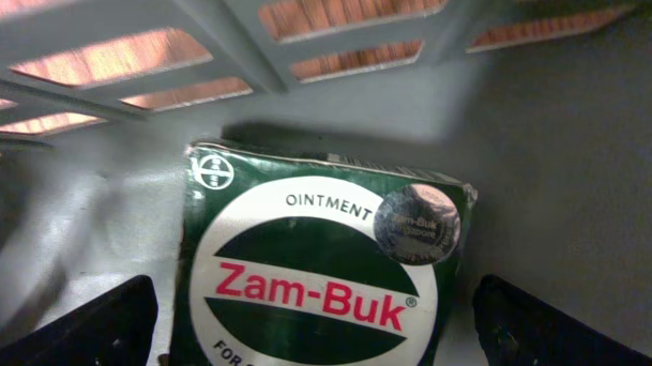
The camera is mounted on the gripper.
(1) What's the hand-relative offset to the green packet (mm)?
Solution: 4 mm right, 19 mm up and 3 mm forward from the fingertips.
